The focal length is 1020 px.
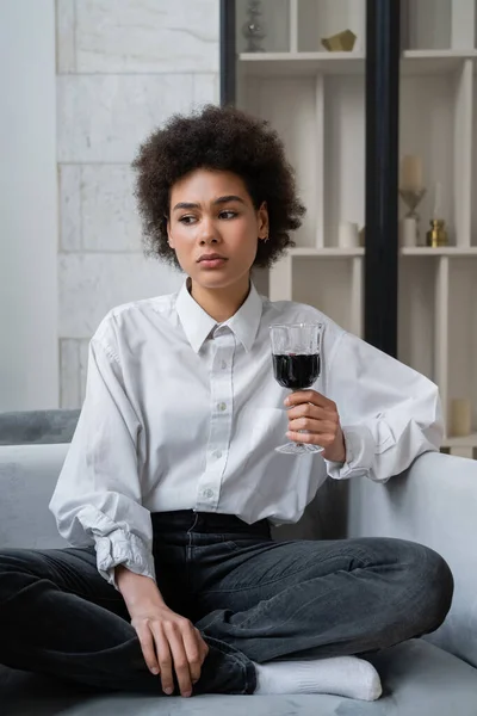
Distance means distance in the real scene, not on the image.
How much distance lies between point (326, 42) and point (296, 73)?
13cm

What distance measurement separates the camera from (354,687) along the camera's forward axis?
1452 mm

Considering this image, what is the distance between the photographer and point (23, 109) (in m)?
3.33

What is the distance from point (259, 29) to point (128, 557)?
6.57ft

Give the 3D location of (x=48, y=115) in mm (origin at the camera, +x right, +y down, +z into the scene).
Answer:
(-621, -792, 3334)

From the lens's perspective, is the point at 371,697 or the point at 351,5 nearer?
the point at 371,697

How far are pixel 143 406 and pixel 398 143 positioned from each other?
1540 millimetres

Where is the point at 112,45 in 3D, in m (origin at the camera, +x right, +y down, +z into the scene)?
(-0.41, -1.01, 3.30)

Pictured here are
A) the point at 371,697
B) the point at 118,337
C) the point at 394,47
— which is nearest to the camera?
the point at 371,697

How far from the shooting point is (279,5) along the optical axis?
3.07 m

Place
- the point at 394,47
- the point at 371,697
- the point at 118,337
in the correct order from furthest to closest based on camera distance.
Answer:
the point at 394,47
the point at 118,337
the point at 371,697

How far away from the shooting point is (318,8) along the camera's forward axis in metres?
3.08

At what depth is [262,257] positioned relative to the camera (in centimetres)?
210

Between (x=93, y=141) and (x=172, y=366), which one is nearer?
(x=172, y=366)

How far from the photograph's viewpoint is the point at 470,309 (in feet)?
10.4

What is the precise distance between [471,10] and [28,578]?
7.64 ft

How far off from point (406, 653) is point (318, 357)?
485 mm

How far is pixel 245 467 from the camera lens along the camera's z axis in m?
1.83

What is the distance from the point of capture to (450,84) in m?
3.12

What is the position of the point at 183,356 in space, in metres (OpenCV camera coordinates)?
(-0.10, 0.00, 1.87)

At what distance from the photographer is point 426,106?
308cm

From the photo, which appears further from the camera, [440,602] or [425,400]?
[425,400]

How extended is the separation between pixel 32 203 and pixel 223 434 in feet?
5.84
